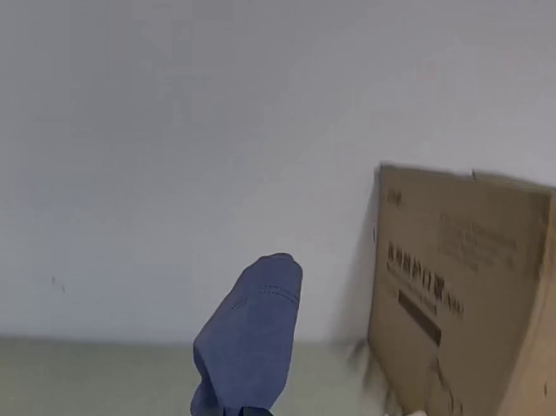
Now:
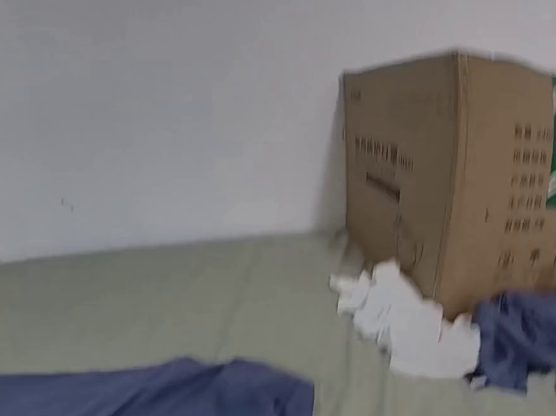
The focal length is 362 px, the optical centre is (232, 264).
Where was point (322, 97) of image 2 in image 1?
[356, 192]
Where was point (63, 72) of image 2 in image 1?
[63, 135]
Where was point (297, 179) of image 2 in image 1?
[318, 283]
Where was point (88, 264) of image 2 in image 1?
[75, 358]
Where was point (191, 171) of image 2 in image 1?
[198, 266]
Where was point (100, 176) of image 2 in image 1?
[97, 259]
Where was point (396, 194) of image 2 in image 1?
[436, 334]
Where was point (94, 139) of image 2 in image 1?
[92, 217]
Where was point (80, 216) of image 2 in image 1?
[72, 298]
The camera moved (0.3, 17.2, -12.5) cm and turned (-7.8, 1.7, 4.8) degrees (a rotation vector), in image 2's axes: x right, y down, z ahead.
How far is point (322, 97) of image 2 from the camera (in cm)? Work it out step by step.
Match in image 1: (356, 192)
Lens distortion: too large to triangulate
Depth: about 101.5 cm
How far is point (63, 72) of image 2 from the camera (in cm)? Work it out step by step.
Match in image 1: (63, 135)
Lens distortion: too large to triangulate
Depth: about 95.5 cm
